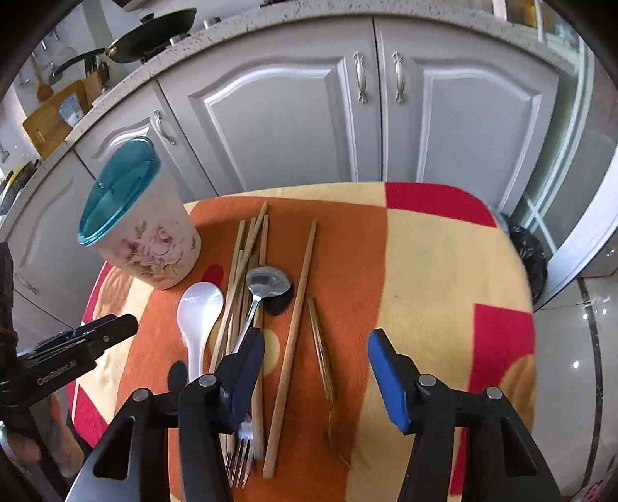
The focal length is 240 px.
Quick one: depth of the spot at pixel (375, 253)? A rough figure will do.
21 cm
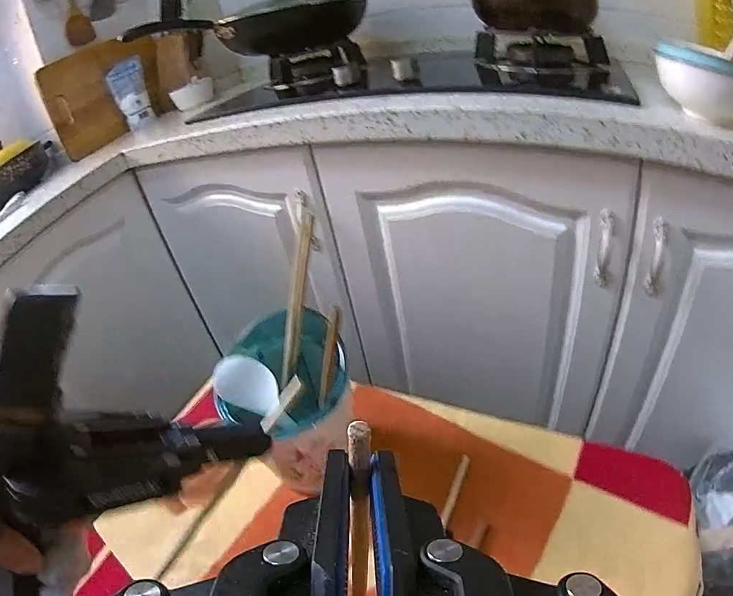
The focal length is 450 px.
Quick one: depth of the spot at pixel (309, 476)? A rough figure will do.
38 cm
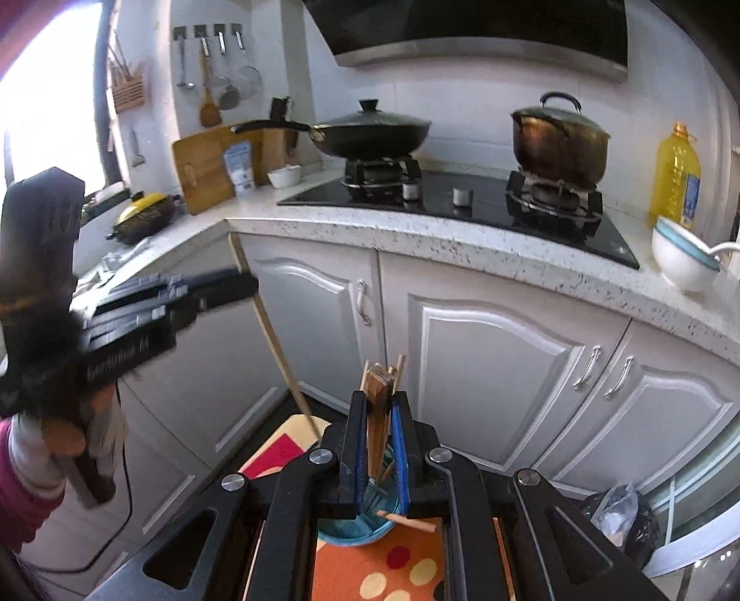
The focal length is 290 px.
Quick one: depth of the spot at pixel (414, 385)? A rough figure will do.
68 cm
